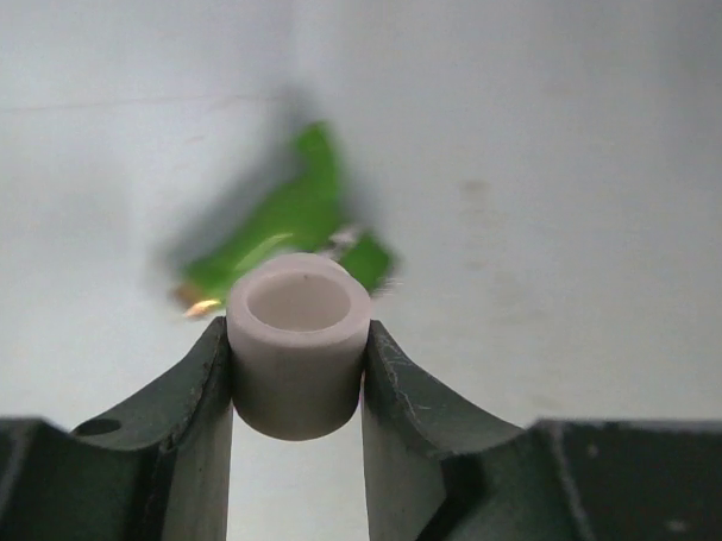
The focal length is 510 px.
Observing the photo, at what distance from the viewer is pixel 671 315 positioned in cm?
32.6

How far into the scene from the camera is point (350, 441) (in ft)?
0.912

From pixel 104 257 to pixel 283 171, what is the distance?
9.4cm

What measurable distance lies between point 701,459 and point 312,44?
0.244 metres

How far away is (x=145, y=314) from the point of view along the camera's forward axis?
0.238 metres

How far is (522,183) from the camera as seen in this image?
285 mm

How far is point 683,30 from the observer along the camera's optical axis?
0.299 metres

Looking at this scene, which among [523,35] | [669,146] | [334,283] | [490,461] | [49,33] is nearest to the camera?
[490,461]

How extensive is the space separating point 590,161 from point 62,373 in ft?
0.974

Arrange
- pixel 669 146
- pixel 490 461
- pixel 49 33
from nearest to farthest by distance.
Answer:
pixel 490 461, pixel 49 33, pixel 669 146

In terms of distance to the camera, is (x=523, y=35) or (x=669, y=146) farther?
(x=669, y=146)

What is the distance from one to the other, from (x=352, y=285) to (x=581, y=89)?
8.81 inches

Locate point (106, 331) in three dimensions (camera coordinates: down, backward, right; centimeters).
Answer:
(2.9, -23.3, -12.2)

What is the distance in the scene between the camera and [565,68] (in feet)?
0.924

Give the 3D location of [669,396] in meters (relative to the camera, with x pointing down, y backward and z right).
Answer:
(0.078, -0.335, 0.190)

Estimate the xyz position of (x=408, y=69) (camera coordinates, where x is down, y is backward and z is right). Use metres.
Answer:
(-0.100, -0.257, 0.023)

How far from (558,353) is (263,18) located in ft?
0.791

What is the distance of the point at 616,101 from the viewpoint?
0.963 ft

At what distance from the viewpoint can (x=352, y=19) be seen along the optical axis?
0.807 feet

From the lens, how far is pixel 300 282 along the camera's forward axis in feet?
0.422

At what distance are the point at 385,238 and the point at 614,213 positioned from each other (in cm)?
13.6

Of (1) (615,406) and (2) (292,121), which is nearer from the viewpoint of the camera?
(2) (292,121)

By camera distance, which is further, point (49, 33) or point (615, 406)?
point (615, 406)
